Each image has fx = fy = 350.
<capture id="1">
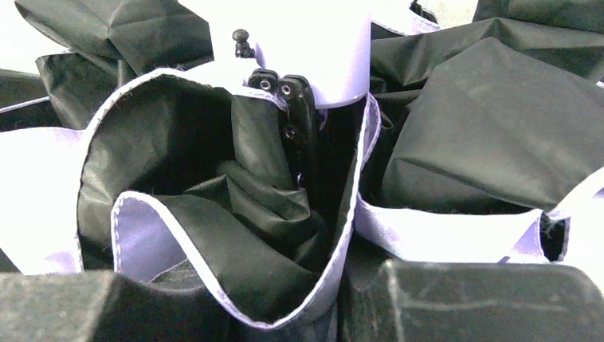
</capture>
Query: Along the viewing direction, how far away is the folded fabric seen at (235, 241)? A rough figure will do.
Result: Around 0.07 meters
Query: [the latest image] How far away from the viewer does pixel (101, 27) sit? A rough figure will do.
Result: Around 0.13 meters
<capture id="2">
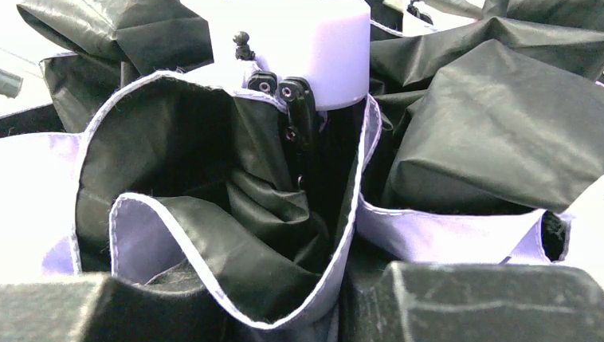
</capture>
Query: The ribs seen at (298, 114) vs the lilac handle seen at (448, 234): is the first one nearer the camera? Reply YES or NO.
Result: NO
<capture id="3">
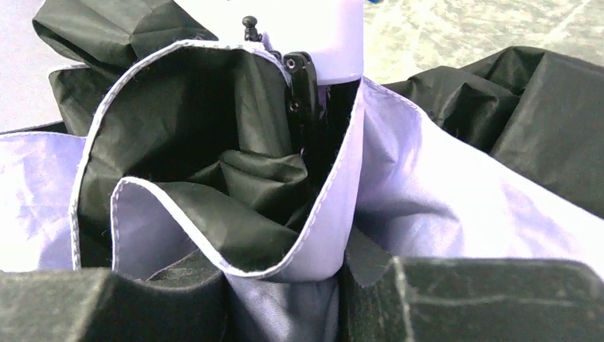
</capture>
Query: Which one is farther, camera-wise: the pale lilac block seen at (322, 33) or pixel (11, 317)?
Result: The pale lilac block seen at (322, 33)
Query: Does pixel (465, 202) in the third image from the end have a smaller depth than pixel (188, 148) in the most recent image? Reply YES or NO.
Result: YES
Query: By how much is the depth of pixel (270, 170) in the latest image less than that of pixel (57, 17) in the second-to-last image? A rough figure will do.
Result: 0.04 meters
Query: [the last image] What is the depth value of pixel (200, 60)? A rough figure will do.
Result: Around 0.09 meters
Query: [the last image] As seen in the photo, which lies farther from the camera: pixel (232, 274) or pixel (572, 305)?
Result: Pixel (232, 274)
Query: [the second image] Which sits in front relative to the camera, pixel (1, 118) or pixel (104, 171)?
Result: Pixel (104, 171)
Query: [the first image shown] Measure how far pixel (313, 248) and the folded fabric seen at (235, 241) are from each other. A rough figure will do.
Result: Around 0.03 meters
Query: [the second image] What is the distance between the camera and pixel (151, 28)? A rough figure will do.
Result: Around 0.13 meters
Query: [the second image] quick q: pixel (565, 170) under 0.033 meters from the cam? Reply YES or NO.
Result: NO
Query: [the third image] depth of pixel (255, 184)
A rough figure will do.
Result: Around 0.09 meters
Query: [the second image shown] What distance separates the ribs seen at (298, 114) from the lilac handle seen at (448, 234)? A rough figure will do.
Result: Around 0.05 meters
